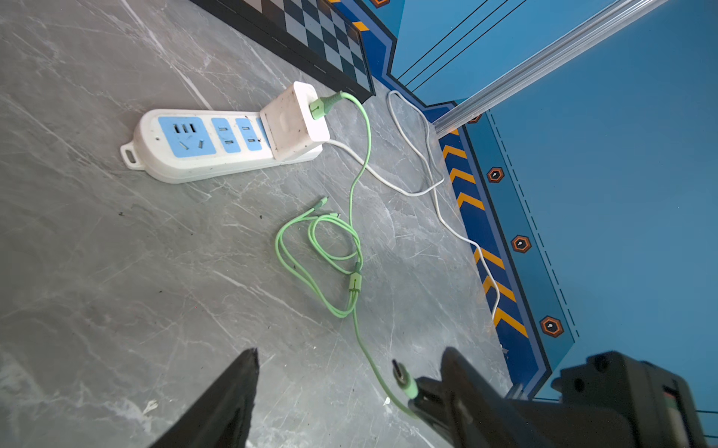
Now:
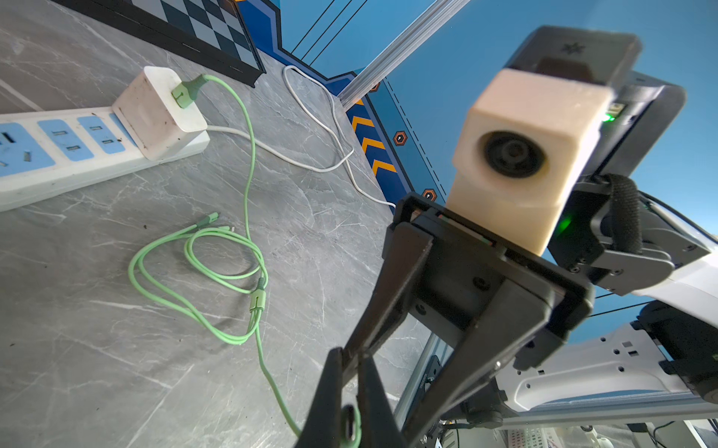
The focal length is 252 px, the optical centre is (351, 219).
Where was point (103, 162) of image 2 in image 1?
[245, 157]
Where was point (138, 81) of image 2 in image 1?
[287, 93]
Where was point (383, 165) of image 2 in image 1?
[470, 199]
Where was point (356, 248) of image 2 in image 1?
[431, 281]
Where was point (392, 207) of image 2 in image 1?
[473, 246]
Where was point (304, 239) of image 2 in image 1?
[384, 259]
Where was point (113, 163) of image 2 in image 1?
[251, 158]
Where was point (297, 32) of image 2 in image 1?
[408, 60]
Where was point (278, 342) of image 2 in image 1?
[346, 357]
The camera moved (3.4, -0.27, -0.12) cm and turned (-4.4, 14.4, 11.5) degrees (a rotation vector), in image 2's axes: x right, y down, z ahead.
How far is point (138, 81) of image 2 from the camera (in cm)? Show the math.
In image 1: (287, 93)
Lens distortion: small, but non-square pixels can throw off triangulation
Depth by eye: about 20.5 cm
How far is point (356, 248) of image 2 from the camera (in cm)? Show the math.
In image 1: (431, 281)
Lens distortion: small
Without the rotation = (431, 281) rotated by (4.4, -14.4, -11.5) degrees = (373, 248)
Parallax in x = 373 - 356 = 17 px
Pixels from centre = 373 - 351 = 22 px
Depth = (focal length * move right - pixels from centre * move ahead) / parallax = (252 * 3.4 - 22 * (-0.12)) / 17 = (856.8 - (-2.64)) / 17 = 859.44 / 17 = 50.6 cm
